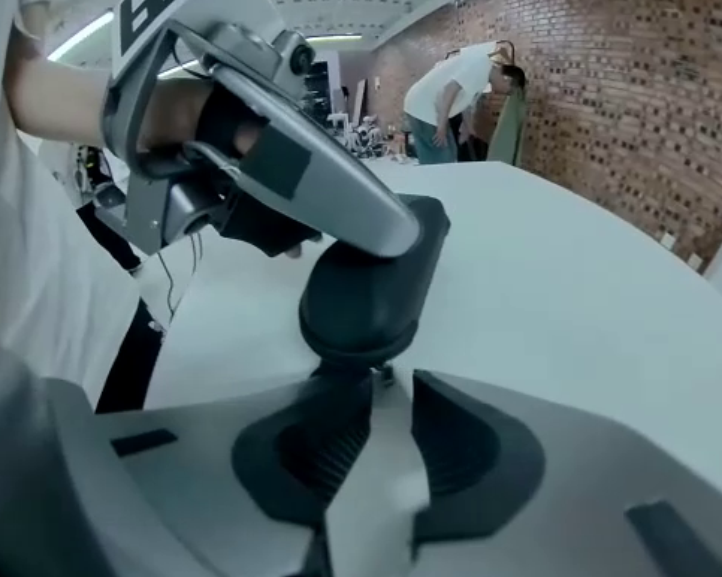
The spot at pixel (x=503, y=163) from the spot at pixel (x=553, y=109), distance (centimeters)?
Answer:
Straight line: 185.6 cm.
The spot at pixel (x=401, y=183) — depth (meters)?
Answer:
0.384 m.
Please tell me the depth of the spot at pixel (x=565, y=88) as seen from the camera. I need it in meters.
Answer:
The camera is 0.950 m from the spot at pixel (x=565, y=88).
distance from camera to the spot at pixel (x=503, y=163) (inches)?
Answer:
I'd say 17.3 in.
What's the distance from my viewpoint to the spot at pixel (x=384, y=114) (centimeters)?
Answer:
Roughly 434.1 cm from the viewpoint.
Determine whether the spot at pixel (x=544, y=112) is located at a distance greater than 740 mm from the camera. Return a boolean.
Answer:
True
